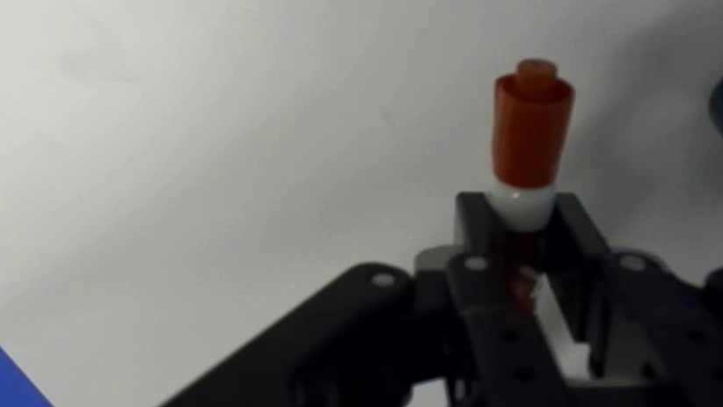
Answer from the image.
How far does pixel (704,61) sit from pixel (577,348) in millimetres? Tell me briefly.
~115 mm

How far from the camera would you say pixel (688,105) is in millimetres? Tell me briefly.
It's 231 mm away.

Estimate how far from the lens pixel (704,61) is. Report lengths in millimetres. Tell me briefly.
Looks like 228 mm.

Could you check if pixel (712,185) is closer to the camera than 120 mm?
No.

Pixel (344,253) — depth in millimetres? Tell me briefly.
The depth is 240 mm.

Tell me the distance from the viewpoint to pixel (213,65). Report lengths in millimetres. Tell me briefly.
That's 224 mm.

